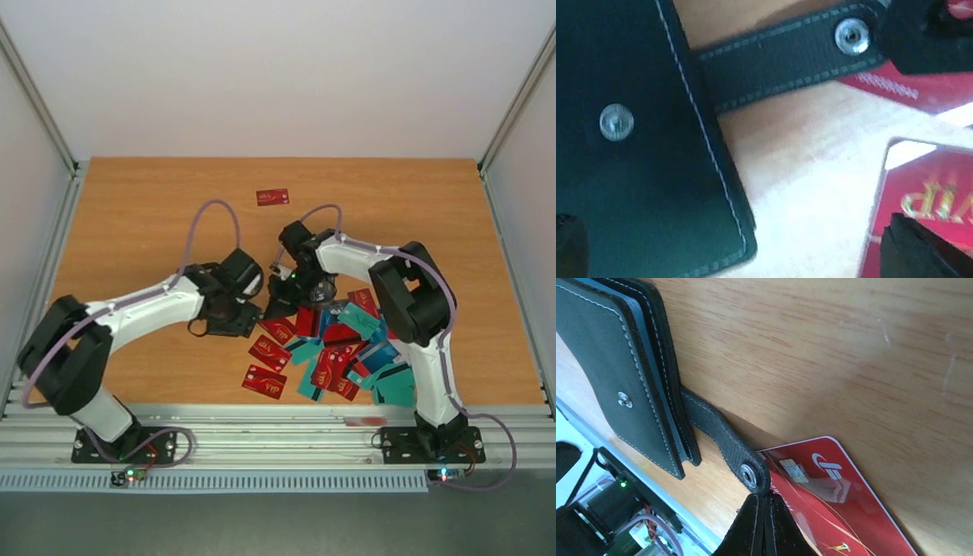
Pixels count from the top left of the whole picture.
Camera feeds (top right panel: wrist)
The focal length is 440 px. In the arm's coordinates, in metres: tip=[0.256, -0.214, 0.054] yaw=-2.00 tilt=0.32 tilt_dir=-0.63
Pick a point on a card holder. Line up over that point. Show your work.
Card holder: at (567, 100)
Where the gripper would land: (727, 190)
Error right in the picture ~ -0.044 m
Error up in the picture ~ 0.026 m
Picture right, in the arm's axes = (cos(yaw), sin(yaw)) = (cos(-2.00), sin(-2.00)) = (-0.416, -0.909)
Picture up, in the arm's axes = (-sin(yaw), cos(yaw)) = (0.909, -0.416)
Move = error right * picture right + error up * picture up = -0.044 * (-0.416, -0.909) + 0.026 * (0.909, -0.416) = (0.042, 0.029) m
Goal = tip + move = (0.256, -0.214) + (0.042, 0.029) = (0.298, -0.185) m
Distance to move = sqrt(0.042**2 + 0.029**2) = 0.051 m
Lined up before the move (within 0.02 m)? 0.051 >= 0.02, so no
